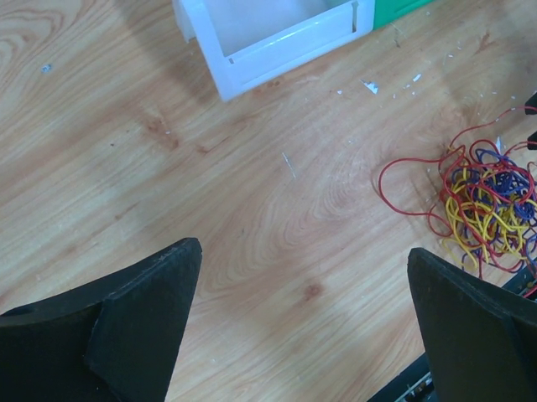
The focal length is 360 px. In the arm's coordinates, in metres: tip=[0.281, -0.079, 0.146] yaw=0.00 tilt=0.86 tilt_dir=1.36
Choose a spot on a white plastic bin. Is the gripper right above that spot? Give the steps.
White plastic bin: at (281, 45)
Where the gripper would land: (263, 220)
Offset right in the image ≈ 0.005 m
Offset up in the image ≈ 0.117 m
Image right, in the arm's axes = (cos(yaw), sin(yaw)) = (cos(0.00), sin(0.00)) = (1.000, 0.000)
Image up, in the arm's axes = (-sin(yaw), cos(yaw)) = (0.000, 1.000)
Move = offset right × image right + offset up × image up = 0.005 × (1.000, 0.000) + 0.117 × (0.000, 1.000) = (0.005, 0.117) m
Goal = tip + move = (0.281, -0.079) + (0.005, 0.117) = (0.286, 0.038) m
Distance to move = √(0.005² + 0.117²) = 0.117 m
Lined up (within 0.02 m)? 0.117 ≥ 0.02, so no
